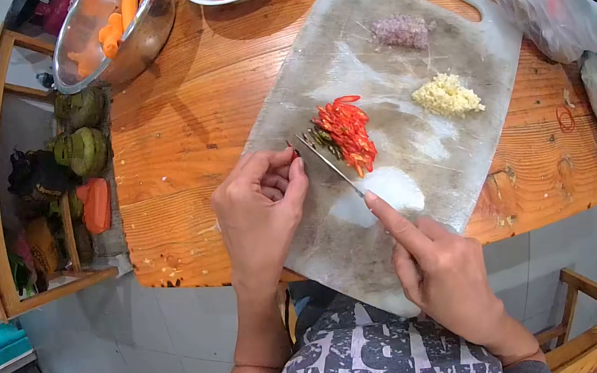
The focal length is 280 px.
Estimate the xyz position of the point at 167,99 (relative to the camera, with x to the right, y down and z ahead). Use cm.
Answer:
(-16.9, -11.1, 31.3)

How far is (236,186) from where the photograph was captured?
21.1 cm

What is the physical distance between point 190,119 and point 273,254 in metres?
0.20

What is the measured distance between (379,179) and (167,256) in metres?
0.28

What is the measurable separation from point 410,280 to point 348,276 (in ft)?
0.25

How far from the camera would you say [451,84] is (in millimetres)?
225

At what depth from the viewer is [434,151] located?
0.25 m

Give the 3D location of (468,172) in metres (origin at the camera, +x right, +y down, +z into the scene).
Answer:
(0.172, -0.015, 0.242)

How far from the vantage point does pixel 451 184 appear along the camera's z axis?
0.25 meters

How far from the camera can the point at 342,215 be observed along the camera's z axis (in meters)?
0.27

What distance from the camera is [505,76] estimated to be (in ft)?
0.74

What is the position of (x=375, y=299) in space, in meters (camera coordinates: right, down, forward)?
(0.080, 0.118, 0.264)

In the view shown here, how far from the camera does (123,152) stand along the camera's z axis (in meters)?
0.33

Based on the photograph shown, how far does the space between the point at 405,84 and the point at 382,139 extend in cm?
6.3

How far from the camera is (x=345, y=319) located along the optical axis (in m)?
0.34

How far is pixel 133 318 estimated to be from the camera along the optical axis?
117.8 centimetres

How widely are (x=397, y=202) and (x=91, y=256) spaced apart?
164.1 cm

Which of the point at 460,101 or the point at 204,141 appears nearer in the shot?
the point at 460,101

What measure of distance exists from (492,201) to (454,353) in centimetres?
16.5
